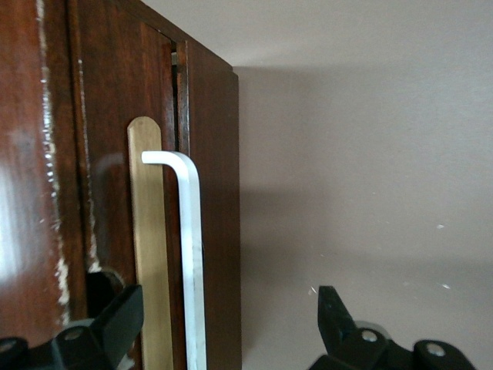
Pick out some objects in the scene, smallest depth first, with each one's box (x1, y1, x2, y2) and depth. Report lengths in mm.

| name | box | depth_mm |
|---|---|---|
| brown wooden cabinet | [0, 0, 241, 370] | 139 |
| white door handle | [142, 151, 206, 370] | 173 |

